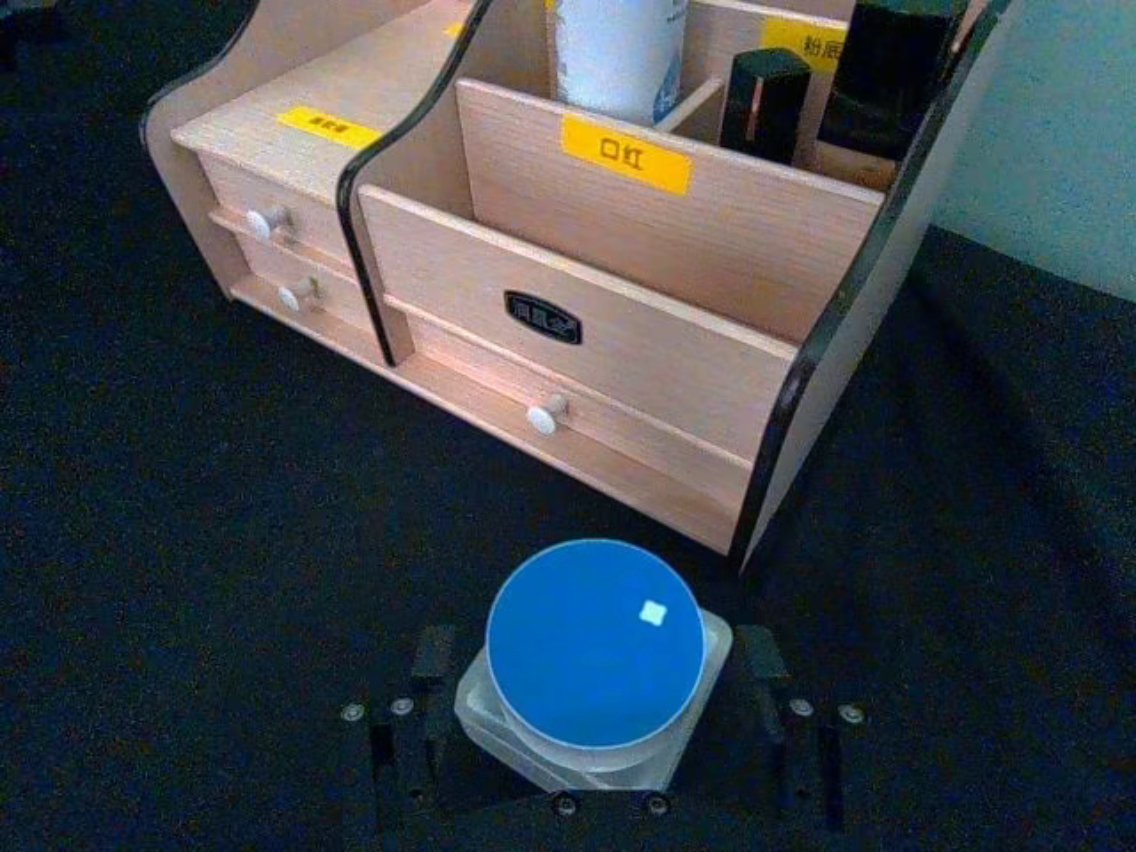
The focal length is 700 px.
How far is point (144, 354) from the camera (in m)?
0.324
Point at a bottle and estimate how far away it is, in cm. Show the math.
Pixel: (616, 45)
Endpoints: (560, 63), (680, 63)
Size in pixels = 680 − 560 = 120 px
Actual size ≈ 4.1 cm
Depth = focal length × actual size / size in pixels = 700 × 4.1 / 120 = 23.9 cm
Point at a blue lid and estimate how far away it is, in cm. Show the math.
Pixel: (593, 634)
Endpoints: (487, 644), (703, 644)
Size in pixels = 703 − 487 = 216 px
Actual size ≈ 5.0 cm
Depth = focal length × actual size / size in pixels = 700 × 5.0 / 216 = 16.2 cm
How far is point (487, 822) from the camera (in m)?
0.099
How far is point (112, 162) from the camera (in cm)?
44.0
